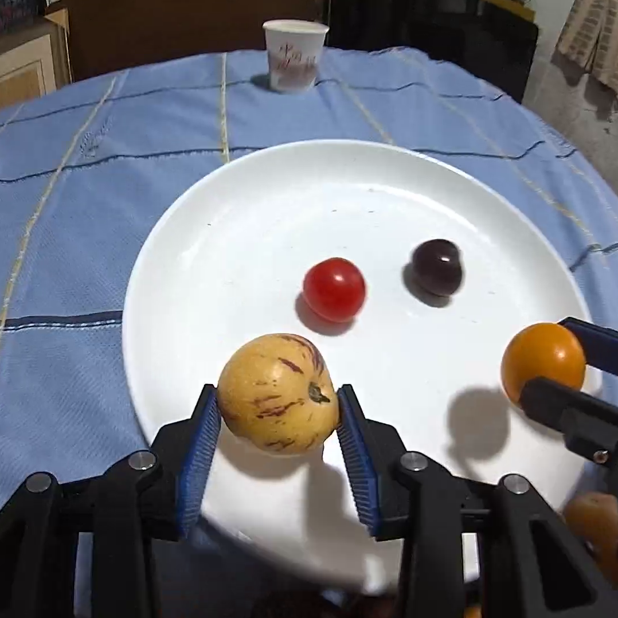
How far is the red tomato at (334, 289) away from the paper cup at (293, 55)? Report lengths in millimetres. 305 mm
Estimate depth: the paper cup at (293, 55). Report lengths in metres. 0.311 m
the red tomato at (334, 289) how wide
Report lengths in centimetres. 3.1 cm
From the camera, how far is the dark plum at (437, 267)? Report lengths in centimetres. 17.3 cm
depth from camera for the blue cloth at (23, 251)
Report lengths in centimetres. 20.5 cm
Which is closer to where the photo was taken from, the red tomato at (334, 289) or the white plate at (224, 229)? the red tomato
